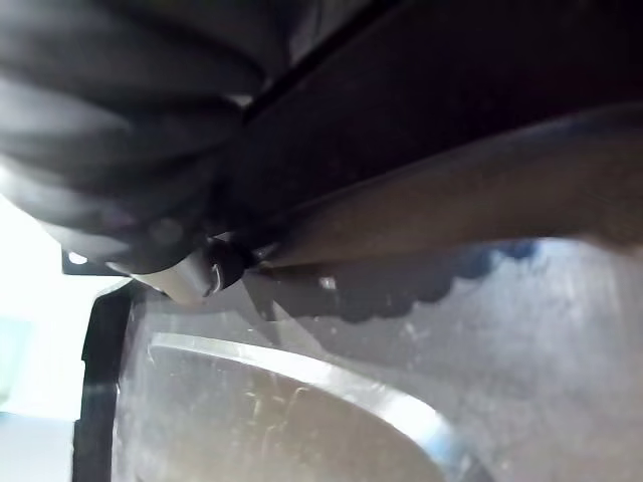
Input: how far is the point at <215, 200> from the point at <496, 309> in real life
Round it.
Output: Looks like 8 cm.
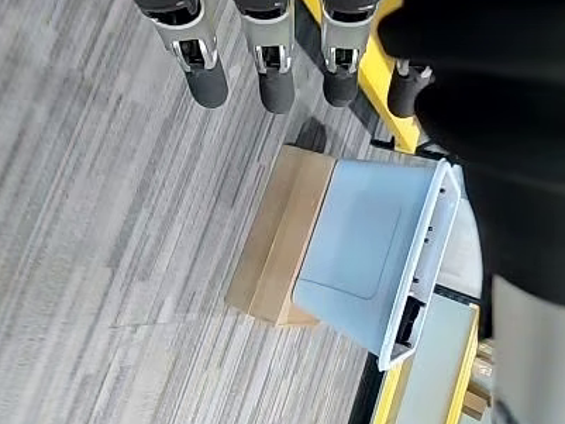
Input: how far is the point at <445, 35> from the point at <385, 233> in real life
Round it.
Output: Looks like 90 cm.
